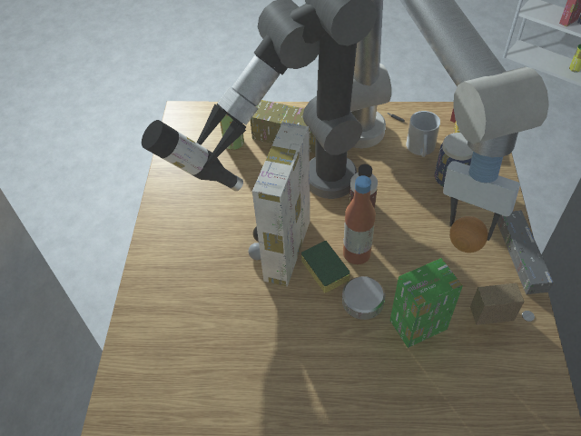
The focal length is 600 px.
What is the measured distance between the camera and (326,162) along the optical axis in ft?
4.37

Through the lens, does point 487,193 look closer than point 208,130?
Yes

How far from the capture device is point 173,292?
4.100 ft

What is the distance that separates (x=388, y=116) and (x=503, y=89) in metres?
0.71

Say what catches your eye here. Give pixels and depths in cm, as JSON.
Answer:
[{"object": "box", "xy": [525, 253], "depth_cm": 123.4}, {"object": "bottle", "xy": [359, 223], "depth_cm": 116.8}]

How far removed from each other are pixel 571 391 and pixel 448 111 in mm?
768

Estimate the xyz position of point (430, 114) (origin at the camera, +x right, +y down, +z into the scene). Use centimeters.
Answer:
(34.0, -25.0, 145.0)

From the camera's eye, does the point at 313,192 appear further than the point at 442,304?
Yes

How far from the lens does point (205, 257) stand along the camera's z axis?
1303 mm

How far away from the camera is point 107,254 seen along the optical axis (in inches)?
93.80

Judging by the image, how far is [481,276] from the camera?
1248mm

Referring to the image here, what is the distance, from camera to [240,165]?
4.822 ft

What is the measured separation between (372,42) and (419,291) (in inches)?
22.28

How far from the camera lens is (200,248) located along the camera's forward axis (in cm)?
131.9

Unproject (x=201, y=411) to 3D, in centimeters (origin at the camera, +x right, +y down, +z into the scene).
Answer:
(-16.1, 35.3, 109.0)

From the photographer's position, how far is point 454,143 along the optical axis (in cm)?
133.2

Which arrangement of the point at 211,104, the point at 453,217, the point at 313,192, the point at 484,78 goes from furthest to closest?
the point at 211,104 > the point at 313,192 > the point at 453,217 > the point at 484,78

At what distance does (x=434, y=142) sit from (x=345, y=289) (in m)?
0.47
